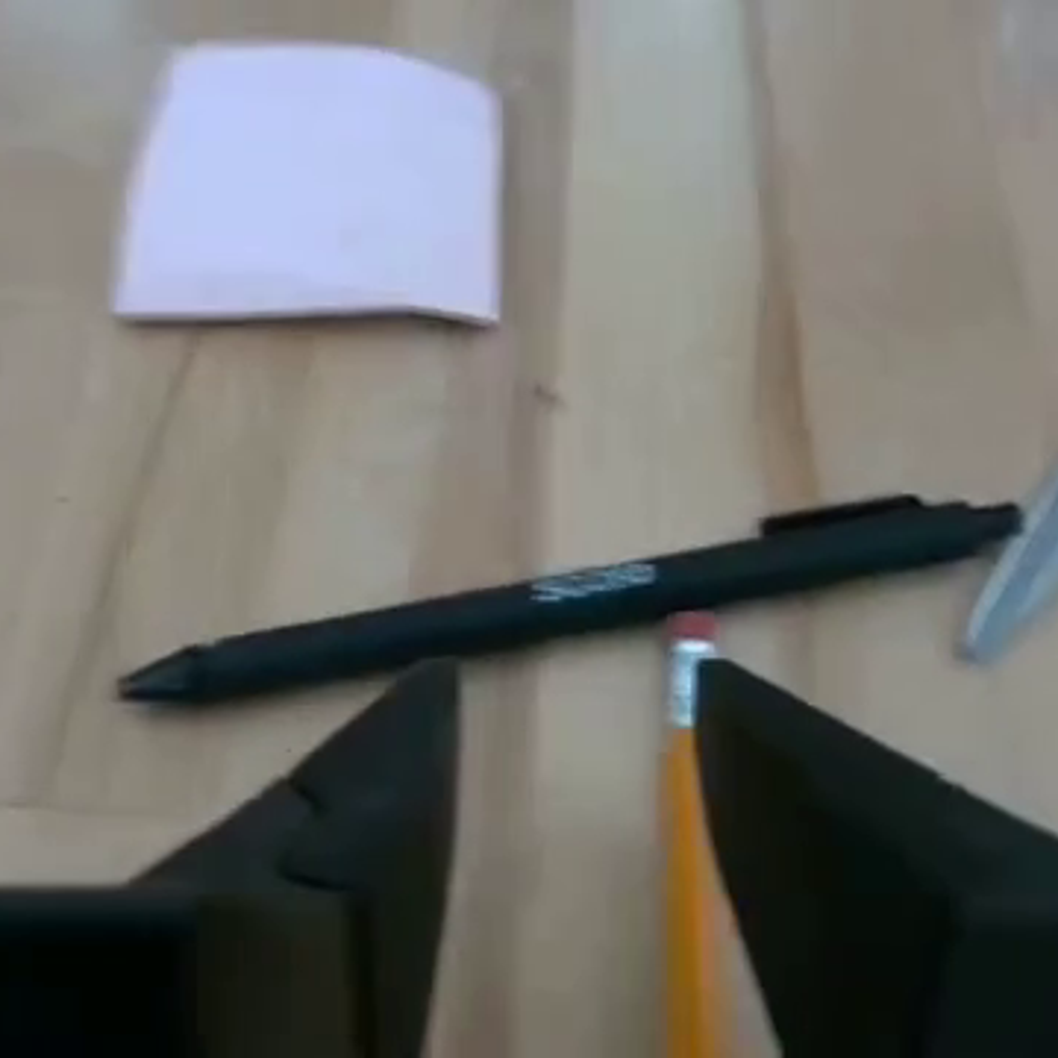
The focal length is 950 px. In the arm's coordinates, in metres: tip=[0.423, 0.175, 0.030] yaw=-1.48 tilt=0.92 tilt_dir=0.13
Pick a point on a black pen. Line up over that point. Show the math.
Black pen: pixel (568, 601)
Spot straight below the gripper: (566, 789)
Offset right in the image ≈ 0.001 m
Offset up in the image ≈ 0.027 m
Image right, in the arm's axes = (cos(yaw), sin(yaw)) = (cos(-1.48), sin(-1.48)) = (0.091, -0.996)
Image up, in the arm's axes = (-sin(yaw), cos(yaw)) = (0.996, 0.091)
Move = offset right * image right + offset up * image up = 0.001 * (0.091, -0.996) + 0.027 * (0.996, 0.091) = (0.027, 0.001) m
Goal = tip + move = (0.423, 0.175) + (0.027, 0.001) = (0.450, 0.176) m
Length of the move = sqrt(0.027^2 + 0.001^2) = 0.027 m
Already lined up (within 0.02 m)? 0.027 >= 0.02, so no
